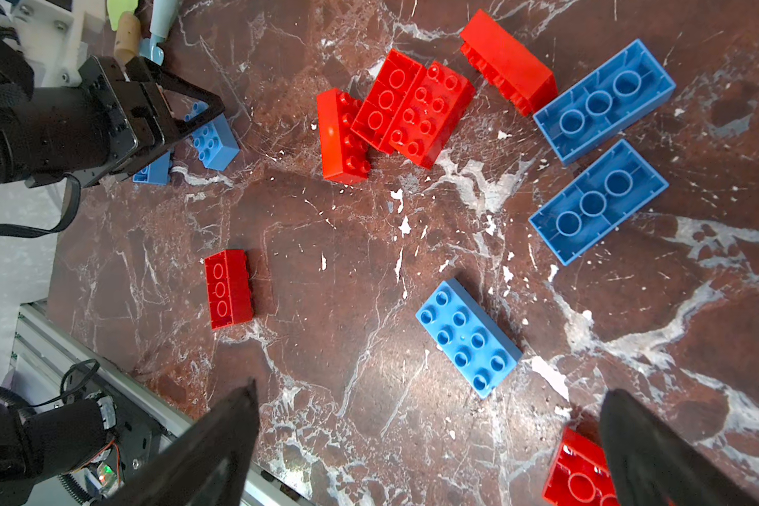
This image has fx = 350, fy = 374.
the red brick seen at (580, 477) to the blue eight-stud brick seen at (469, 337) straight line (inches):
3.4
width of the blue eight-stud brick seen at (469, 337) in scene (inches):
1.4
